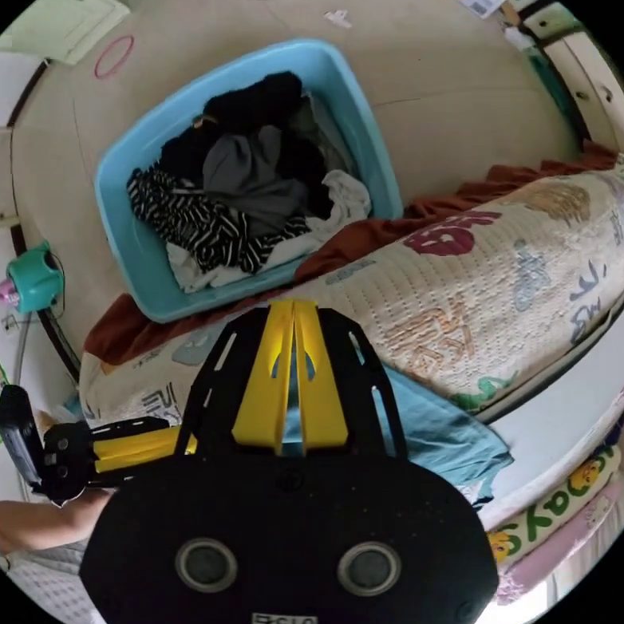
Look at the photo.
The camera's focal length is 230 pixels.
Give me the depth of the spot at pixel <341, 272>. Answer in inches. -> 12.3 in
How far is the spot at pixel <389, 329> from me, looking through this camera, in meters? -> 0.235 m
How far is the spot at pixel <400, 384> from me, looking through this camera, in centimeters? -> 23.7 cm
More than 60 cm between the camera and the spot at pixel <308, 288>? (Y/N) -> N
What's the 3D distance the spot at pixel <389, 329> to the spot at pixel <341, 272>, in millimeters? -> 115 mm
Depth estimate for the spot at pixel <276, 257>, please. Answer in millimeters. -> 522 mm
